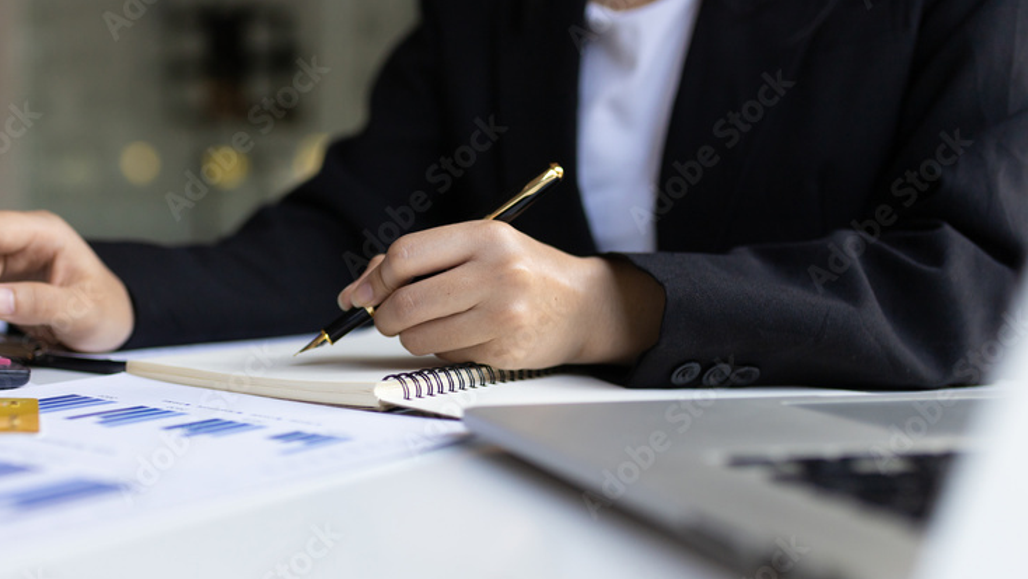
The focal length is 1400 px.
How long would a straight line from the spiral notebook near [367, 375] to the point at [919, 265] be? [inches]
Best guess: 12.0 inches.
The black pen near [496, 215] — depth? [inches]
It's about 30.1 inches away.
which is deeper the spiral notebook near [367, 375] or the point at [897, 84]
I'd go with the point at [897, 84].
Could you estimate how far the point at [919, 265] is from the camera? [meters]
It's roughly 0.750 meters from the lens.
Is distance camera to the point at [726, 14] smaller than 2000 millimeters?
yep
